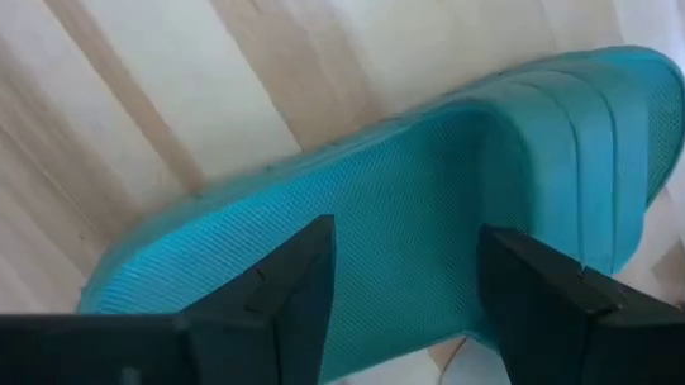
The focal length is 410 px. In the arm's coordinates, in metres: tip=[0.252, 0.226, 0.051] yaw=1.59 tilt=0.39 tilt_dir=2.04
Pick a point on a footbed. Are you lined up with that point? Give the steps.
Footbed: at (403, 201)
Spot straight below the gripper: (355, 190)
Gap right in the image ≈ 0.018 m
Gap up in the image ≈ -0.005 m
Image right, in the arm's axes = (cos(yaw), sin(yaw)) = (cos(1.59), sin(1.59)) = (-0.019, 1.000)
Image up, in the arm's axes = (-sin(yaw), cos(yaw)) = (-1.000, -0.019)
Move = gap right · image right + gap up · image up = 0.018 · (-0.019, 1.000) + (-0.005) · (-1.000, -0.019) = (0.005, 0.018) m
Goal = tip + move = (0.252, 0.226) + (0.005, 0.018) = (0.257, 0.244) m
Length of the move = √(0.005² + 0.018²) = 0.019 m
Lined up (within 0.02 m)? 0.019 < 0.02, so yes
